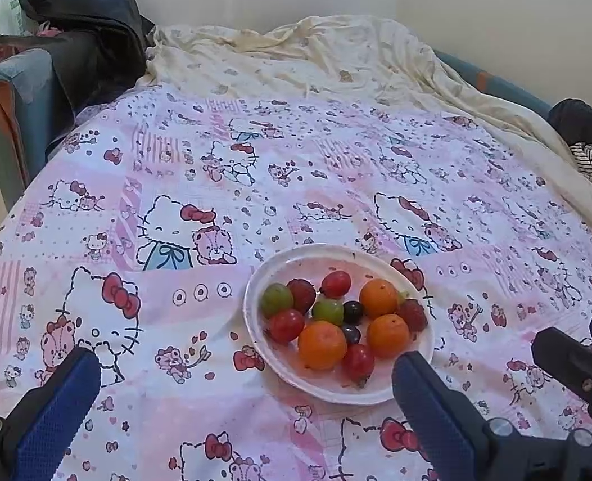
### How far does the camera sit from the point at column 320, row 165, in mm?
585 mm.

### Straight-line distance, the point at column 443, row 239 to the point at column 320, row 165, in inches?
9.5 in.

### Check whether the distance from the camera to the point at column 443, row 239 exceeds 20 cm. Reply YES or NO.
YES.

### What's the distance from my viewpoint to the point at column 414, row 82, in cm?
125.2 cm.

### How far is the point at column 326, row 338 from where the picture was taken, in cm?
29.2 cm.

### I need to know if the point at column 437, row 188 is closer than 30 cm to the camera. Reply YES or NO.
NO.

